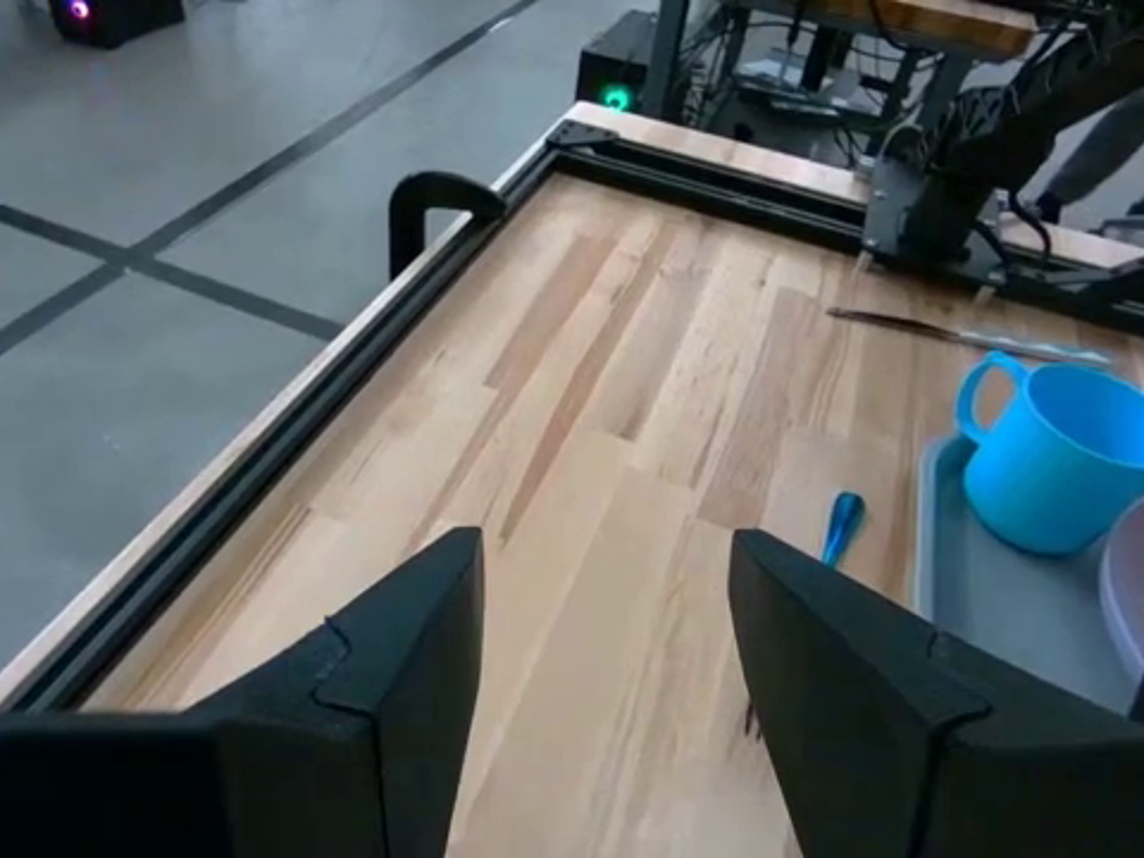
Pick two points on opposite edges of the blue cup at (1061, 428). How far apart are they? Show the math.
Actual span ≈ 11.1 cm
Opposite edges: (973, 508), (1117, 379)
Span in the image = √((1117 - 973)² + (508 - 379)²) = 193 px
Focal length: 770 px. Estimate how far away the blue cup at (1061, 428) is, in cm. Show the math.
Depth = focal length · actual span / span in the image = 770 · 11.1 / 193 = 44.3 cm
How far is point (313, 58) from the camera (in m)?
3.193
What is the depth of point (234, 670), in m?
0.371
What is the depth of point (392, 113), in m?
2.884
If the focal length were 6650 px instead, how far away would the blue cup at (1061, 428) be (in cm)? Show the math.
Depth = focal length · actual span / span in the image = 6650 · 11.1 / 193 = 382.5 cm
